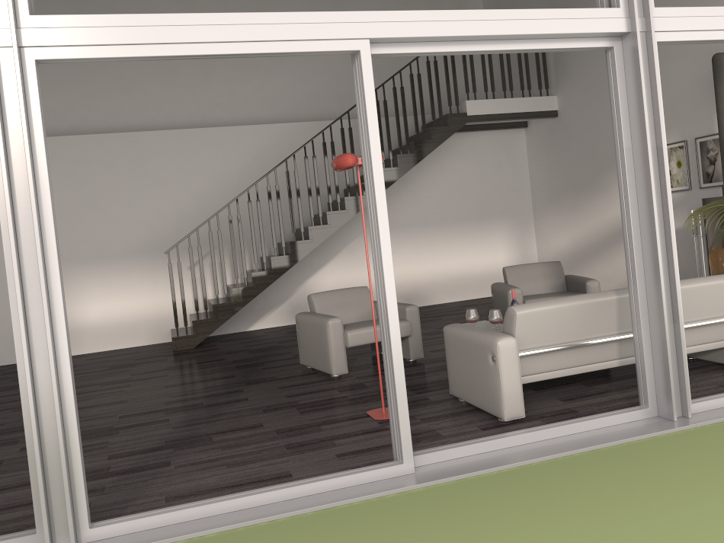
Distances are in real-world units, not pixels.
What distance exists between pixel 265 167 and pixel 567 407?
6.62 metres

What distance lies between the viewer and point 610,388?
4751 millimetres

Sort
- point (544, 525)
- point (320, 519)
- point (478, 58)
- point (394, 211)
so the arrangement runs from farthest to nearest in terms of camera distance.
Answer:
point (478, 58) > point (394, 211) > point (320, 519) > point (544, 525)

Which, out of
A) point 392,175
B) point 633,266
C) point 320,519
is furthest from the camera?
point 392,175

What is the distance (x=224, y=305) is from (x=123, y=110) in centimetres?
377

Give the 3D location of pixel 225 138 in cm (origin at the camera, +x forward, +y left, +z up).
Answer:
(975, 198, 193)

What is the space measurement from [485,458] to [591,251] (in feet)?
22.6

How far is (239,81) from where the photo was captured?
1077 cm

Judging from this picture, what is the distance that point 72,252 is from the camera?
9208mm

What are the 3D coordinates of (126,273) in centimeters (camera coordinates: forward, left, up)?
(942, 330, -3)

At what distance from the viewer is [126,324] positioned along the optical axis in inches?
371

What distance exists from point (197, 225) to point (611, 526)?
790 cm

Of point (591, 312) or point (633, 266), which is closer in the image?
point (633, 266)

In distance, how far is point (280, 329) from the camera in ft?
31.8

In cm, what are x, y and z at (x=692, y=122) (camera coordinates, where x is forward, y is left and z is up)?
(768, -377, 170)

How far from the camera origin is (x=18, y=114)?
2895 millimetres

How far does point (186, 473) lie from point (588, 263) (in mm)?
7508

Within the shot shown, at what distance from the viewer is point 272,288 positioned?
1000 centimetres

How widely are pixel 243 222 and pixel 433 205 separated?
9.85 feet

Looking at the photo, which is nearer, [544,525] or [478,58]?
[544,525]

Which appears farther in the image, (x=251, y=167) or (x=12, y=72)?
(x=251, y=167)

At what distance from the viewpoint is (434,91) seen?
11.7 meters

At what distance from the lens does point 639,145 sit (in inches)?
150
